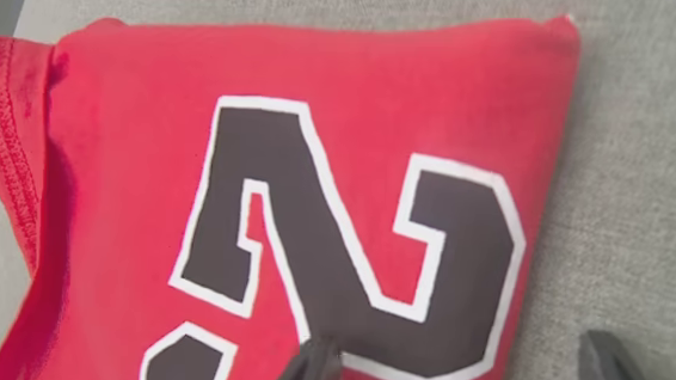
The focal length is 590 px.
[INFO] real distance the spot at pixel 102,127 to the garment at 262,215 (m): 0.09
[INFO] the spot at pixel 68,178 camera range (m): 0.21
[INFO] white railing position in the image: No white railing in view.
